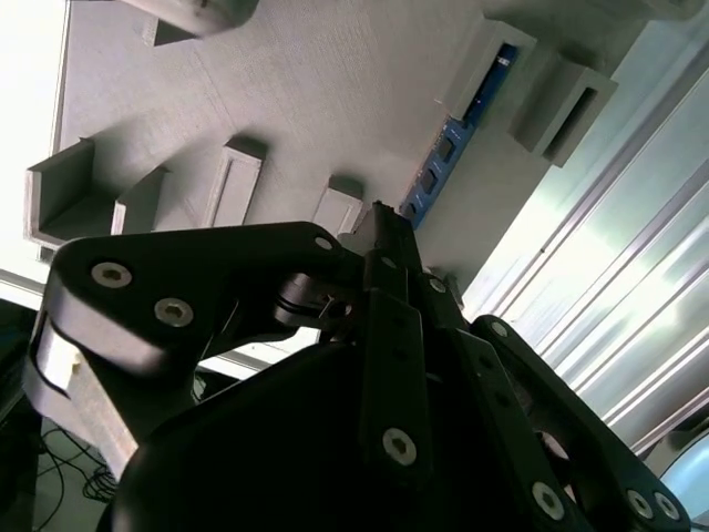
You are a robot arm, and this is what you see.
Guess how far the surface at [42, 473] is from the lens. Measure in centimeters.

157.4

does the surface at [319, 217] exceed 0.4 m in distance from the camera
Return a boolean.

False

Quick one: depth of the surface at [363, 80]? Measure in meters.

0.179

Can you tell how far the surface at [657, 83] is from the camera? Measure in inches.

7.3

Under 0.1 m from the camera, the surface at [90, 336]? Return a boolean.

True

